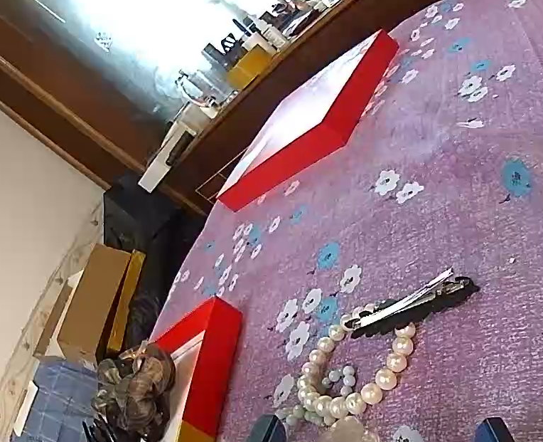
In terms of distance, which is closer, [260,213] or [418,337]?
[418,337]

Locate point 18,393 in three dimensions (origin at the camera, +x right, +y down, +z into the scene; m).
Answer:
(-1.034, 0.584, 1.413)

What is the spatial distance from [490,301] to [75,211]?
1.927m

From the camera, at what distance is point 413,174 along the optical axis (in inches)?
11.58

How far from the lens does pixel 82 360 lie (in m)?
1.244

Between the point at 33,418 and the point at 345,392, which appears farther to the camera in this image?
the point at 33,418

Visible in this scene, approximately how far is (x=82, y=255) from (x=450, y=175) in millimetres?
1789

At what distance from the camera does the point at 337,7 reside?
772 millimetres

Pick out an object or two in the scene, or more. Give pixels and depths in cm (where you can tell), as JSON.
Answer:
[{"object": "black hair clip", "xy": [414, 295], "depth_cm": 20.1}, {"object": "shut red box", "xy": [314, 126], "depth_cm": 45.8}, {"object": "pearl bracelet", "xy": [357, 372]}]

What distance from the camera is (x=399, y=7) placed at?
72.8cm

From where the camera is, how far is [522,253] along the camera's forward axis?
0.170m

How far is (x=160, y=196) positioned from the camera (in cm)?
155.5

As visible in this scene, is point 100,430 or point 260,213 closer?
point 100,430

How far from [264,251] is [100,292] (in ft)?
3.209

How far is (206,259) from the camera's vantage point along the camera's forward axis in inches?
23.68

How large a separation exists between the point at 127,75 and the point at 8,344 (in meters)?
1.088

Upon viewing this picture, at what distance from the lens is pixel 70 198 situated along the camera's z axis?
1834mm

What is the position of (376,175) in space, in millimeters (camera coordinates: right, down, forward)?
(82, -37, 342)
